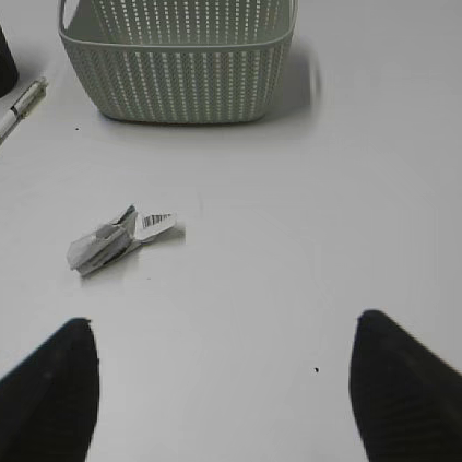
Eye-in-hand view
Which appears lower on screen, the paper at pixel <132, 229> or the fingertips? the fingertips
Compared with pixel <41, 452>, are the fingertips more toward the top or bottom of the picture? top
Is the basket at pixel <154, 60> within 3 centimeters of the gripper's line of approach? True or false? false
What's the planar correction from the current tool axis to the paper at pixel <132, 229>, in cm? left: 7.1 centimeters / down: 9.7 centimeters
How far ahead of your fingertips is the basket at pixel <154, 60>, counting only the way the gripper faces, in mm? roughly 373 millimeters
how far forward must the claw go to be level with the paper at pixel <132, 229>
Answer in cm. roughly 30.2 centimeters
